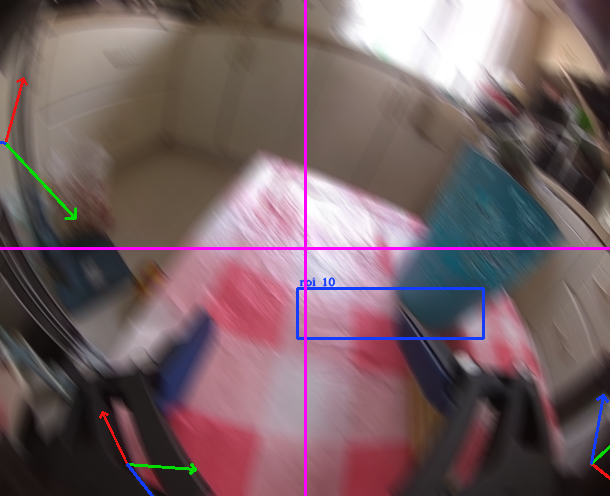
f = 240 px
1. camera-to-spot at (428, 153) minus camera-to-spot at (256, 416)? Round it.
32 inches
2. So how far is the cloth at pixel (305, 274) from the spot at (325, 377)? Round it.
3 inches
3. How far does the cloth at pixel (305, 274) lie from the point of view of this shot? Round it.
8 inches
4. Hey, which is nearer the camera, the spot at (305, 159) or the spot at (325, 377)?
the spot at (325, 377)
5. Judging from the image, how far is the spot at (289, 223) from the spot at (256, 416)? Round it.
7 inches
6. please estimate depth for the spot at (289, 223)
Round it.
9 inches
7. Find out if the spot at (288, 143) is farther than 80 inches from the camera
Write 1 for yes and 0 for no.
0
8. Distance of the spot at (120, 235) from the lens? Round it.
25 inches
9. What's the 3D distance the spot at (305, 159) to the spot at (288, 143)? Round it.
4 inches
